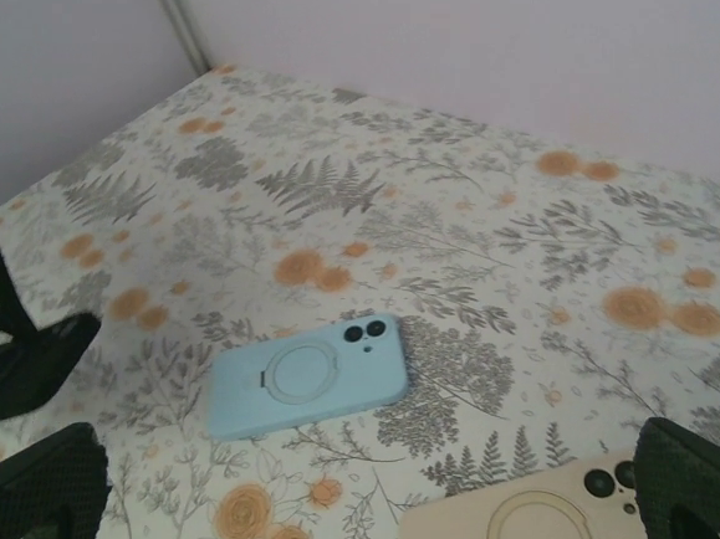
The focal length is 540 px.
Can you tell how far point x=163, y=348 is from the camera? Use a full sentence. Measured from the camera, point x=163, y=348 is 0.467 m away.
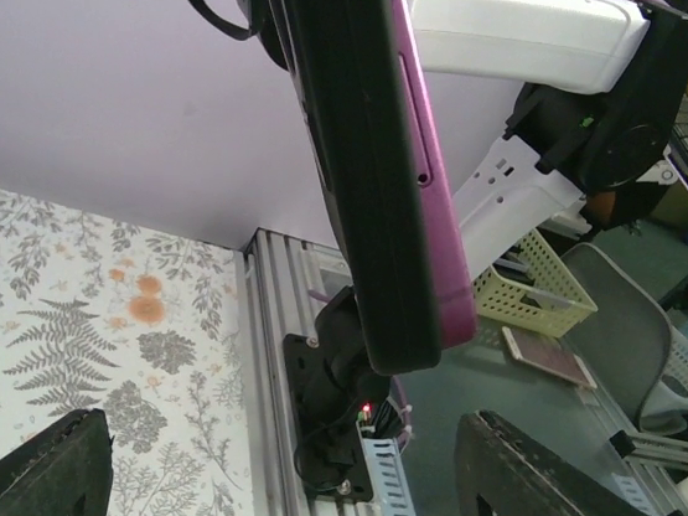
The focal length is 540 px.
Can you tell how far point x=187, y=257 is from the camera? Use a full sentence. Measured from the camera, point x=187, y=257 is 0.676 m away.
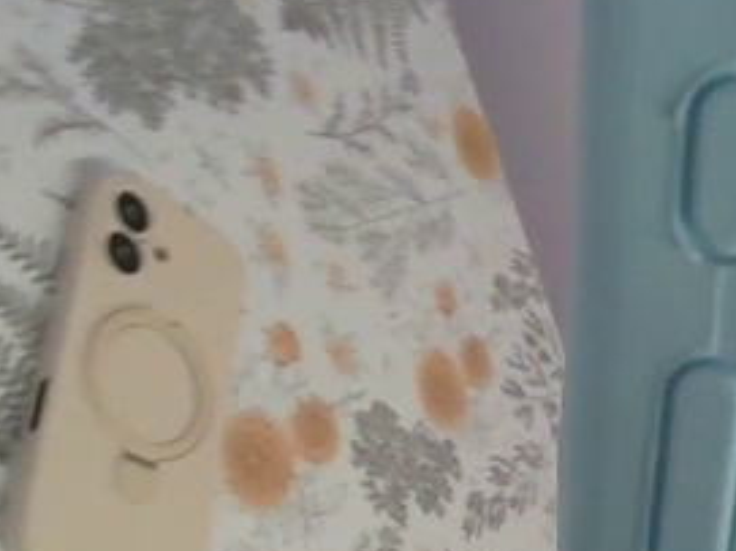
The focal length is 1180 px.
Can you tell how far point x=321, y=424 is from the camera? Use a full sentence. Measured from the camera, point x=321, y=424 is 0.528 m away.
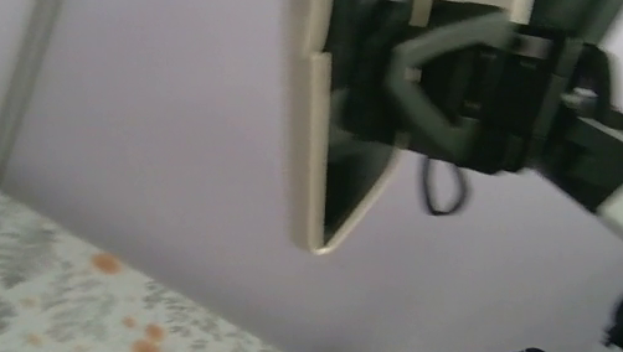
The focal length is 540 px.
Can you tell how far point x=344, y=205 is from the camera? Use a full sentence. Measured from the camera, point x=344, y=205 is 0.194 m away.
